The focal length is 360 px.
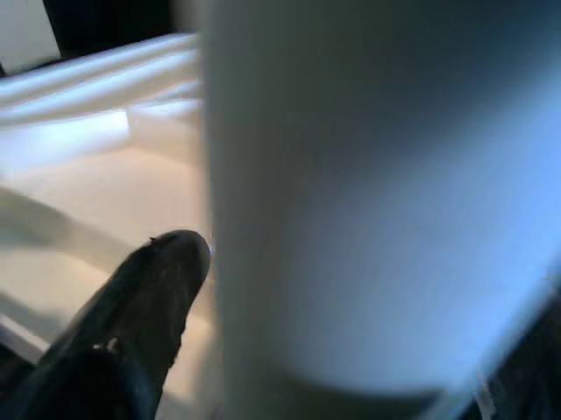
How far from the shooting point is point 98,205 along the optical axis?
221 millimetres

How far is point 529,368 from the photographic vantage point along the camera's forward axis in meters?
0.06

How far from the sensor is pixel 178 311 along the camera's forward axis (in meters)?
0.08

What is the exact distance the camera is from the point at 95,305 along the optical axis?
0.219 ft

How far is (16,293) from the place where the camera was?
161mm

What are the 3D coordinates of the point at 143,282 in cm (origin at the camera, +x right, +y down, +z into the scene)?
(-2.7, 1.5, 6.8)

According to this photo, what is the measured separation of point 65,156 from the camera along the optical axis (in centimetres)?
26.5

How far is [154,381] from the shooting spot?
0.07 meters

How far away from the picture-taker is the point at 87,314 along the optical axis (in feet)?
0.21

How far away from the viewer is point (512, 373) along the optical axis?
64 mm
